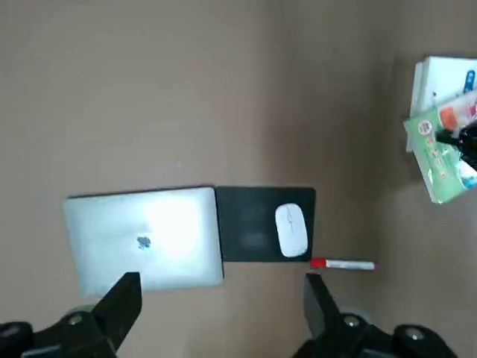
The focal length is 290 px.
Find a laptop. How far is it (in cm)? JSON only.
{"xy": [159, 234], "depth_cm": 59.0}
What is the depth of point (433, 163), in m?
0.543
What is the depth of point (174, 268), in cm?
60.3
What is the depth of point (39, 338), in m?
0.096
